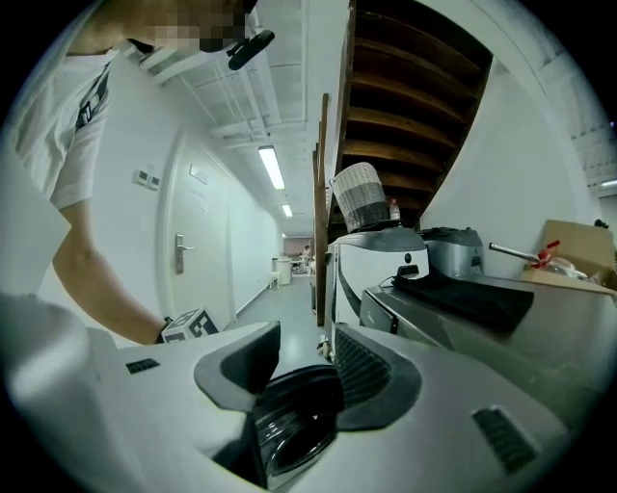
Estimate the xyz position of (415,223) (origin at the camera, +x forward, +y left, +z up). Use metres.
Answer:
(1.731, -1.480, 0.375)

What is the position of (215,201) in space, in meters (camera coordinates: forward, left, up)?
(1.507, 1.099, 0.585)

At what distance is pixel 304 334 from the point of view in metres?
1.645

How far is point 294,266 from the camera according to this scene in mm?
4349

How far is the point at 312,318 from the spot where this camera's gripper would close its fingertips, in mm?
2185

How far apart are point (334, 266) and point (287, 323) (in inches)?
54.18

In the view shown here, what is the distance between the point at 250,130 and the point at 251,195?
1.407 metres

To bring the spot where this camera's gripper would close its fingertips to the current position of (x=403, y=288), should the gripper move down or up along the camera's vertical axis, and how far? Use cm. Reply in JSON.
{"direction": "down", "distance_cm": 5.4}

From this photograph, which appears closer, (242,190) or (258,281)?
(242,190)

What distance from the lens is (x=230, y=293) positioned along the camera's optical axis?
5.886ft

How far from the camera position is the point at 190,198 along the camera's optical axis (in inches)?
43.29

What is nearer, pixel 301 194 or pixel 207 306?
pixel 207 306

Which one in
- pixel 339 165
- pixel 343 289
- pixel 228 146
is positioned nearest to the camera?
pixel 343 289

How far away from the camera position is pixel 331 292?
1.050 meters

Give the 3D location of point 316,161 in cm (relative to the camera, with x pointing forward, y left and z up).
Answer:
(173.6, -11.3, 118.4)

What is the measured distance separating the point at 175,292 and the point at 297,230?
11.140 ft

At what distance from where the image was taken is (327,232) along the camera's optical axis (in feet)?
5.902

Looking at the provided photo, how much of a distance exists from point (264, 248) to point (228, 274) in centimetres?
166.5

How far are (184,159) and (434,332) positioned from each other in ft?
5.856

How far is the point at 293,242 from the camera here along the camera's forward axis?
4140mm

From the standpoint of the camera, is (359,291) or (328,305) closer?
(359,291)

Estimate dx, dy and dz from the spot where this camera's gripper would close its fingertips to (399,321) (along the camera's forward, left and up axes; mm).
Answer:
(110, -168, -71)

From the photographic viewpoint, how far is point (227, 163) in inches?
65.95

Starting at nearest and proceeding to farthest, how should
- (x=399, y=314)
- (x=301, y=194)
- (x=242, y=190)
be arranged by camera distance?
(x=399, y=314) → (x=242, y=190) → (x=301, y=194)

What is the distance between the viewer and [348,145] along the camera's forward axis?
1038 mm

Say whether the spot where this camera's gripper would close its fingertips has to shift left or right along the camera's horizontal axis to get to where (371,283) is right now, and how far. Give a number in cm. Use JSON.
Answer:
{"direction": "right", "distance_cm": 32.1}

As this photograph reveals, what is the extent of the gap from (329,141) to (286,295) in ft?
9.608
